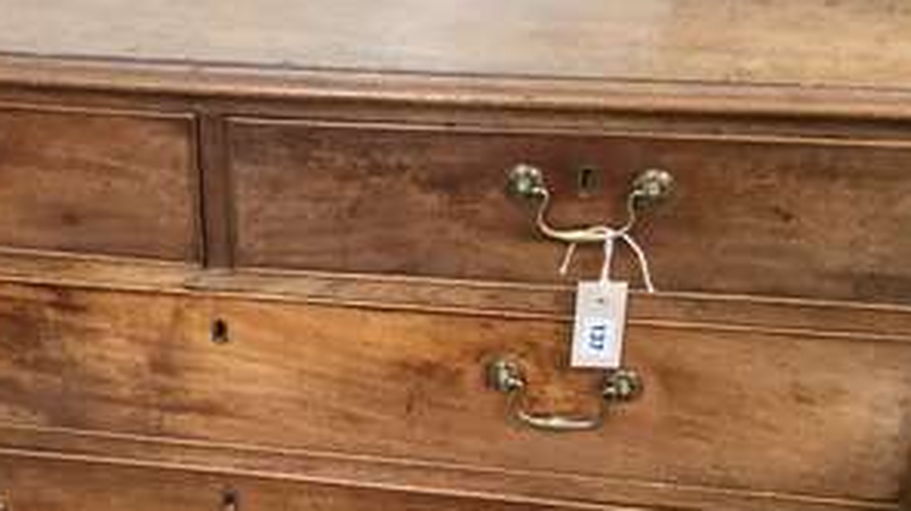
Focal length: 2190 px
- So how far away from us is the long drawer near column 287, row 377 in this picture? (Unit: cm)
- roughly 172.1 centimeters
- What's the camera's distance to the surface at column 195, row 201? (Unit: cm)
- roughly 165.6 centimeters
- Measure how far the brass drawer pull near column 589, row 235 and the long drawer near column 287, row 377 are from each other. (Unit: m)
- roughly 0.273 meters
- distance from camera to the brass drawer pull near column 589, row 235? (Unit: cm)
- roughly 159.5 centimeters
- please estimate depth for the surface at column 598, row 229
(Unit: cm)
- roughly 159.4 centimeters
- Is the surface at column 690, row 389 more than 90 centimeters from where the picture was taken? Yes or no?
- yes
